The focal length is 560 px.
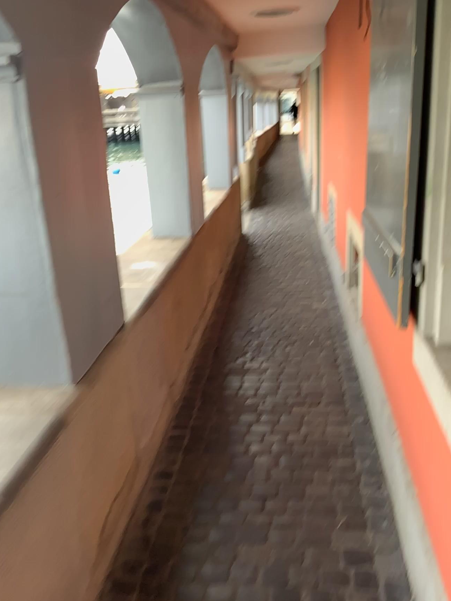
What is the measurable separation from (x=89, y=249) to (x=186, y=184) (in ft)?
6.00

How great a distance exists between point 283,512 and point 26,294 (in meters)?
1.26

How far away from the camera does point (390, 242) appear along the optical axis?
2.04 metres

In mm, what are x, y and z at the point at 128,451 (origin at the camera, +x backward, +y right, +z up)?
(-2089, -362, -564)

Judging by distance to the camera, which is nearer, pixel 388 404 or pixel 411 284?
pixel 411 284

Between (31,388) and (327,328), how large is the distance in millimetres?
2512

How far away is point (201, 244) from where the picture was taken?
164 inches

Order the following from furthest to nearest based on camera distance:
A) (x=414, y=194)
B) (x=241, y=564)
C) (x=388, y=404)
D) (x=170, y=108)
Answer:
(x=170, y=108) > (x=388, y=404) > (x=241, y=564) > (x=414, y=194)

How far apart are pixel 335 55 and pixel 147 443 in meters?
3.22

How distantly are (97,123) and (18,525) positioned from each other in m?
1.31

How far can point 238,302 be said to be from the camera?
4.50 meters

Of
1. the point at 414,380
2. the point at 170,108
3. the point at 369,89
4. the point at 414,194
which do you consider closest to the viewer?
the point at 414,194

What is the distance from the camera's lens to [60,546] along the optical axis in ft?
4.89

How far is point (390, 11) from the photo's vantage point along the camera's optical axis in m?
1.76

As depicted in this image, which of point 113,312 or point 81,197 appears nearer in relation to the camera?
point 81,197

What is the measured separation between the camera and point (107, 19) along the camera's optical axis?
1996mm

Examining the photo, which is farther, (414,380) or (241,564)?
(241,564)

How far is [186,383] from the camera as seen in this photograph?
318cm

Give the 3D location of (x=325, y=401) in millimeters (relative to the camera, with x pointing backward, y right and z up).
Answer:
(-2917, 516, -525)

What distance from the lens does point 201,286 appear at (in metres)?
3.84

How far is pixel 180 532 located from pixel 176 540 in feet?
0.14

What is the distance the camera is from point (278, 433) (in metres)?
2.67

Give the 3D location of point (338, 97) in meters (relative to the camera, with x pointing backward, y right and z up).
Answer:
(-4.31, 0.87, 1.56)
